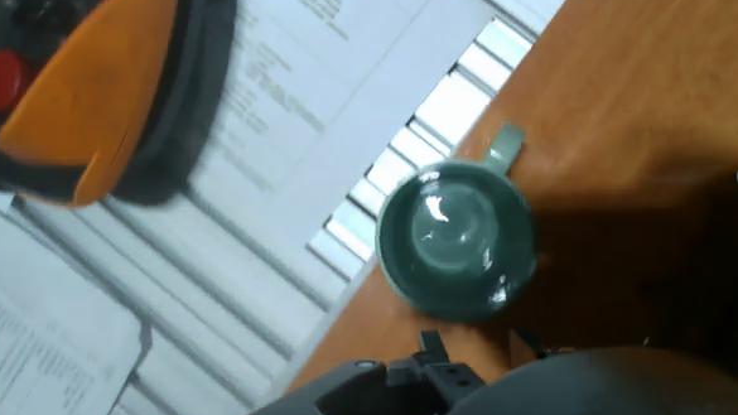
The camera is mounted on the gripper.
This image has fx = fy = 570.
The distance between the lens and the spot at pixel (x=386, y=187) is 16 in.
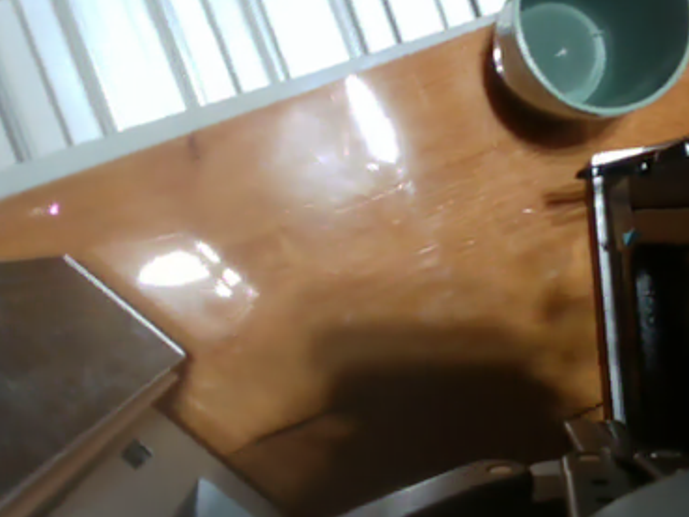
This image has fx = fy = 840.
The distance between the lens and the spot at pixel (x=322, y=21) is 18 in.
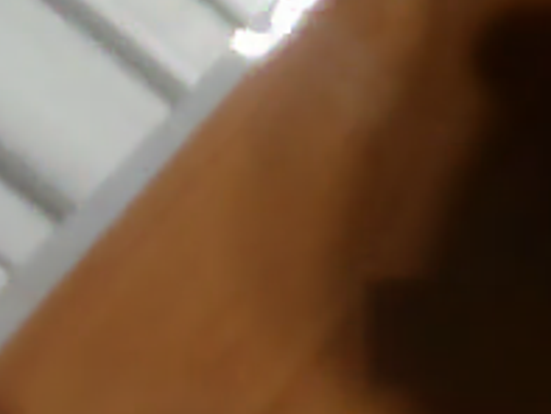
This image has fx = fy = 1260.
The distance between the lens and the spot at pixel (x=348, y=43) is 13 in.
